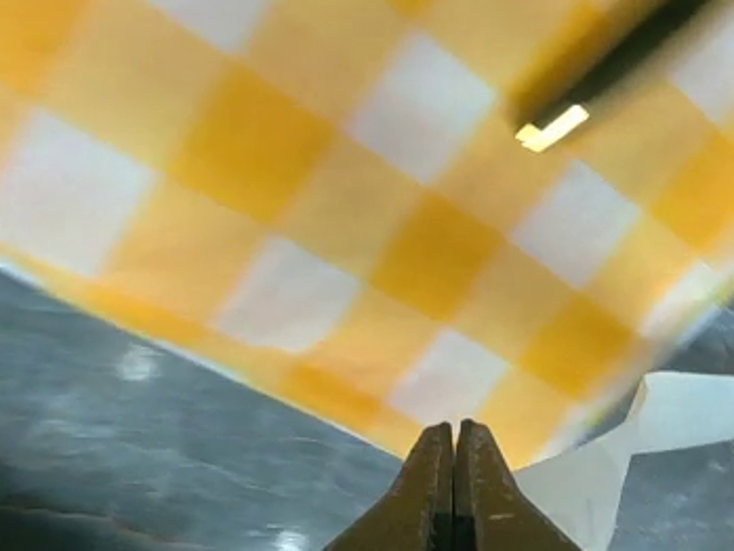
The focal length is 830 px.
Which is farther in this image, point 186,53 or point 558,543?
point 186,53

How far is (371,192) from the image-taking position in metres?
0.18

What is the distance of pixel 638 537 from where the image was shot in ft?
0.92

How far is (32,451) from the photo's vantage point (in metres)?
0.20

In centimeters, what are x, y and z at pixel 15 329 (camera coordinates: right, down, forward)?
(-7.6, 1.2, 18.8)

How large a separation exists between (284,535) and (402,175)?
11.7cm

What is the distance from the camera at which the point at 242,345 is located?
0.19 meters

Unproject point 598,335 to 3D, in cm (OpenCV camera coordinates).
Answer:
(6.3, 1.6, 21.9)

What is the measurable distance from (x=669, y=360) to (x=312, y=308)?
0.11 m

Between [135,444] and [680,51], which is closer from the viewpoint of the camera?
[680,51]

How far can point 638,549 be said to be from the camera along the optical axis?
28.5 centimetres

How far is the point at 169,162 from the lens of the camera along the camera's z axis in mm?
170

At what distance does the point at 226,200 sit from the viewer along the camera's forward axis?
0.578 feet

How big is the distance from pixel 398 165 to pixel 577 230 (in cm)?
5.0

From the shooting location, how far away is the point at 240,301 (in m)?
0.19

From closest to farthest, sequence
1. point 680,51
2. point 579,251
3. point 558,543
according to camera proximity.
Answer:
point 558,543
point 680,51
point 579,251

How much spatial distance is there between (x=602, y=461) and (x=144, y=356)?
0.14 metres

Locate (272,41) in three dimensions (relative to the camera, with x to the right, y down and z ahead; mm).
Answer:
(-18, -44, 164)

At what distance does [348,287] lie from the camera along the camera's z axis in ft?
0.63

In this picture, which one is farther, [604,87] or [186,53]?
[604,87]

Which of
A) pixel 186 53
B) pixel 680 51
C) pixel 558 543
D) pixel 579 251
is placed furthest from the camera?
pixel 579 251

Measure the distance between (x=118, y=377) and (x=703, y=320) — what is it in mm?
158

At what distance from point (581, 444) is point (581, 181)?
8.6cm
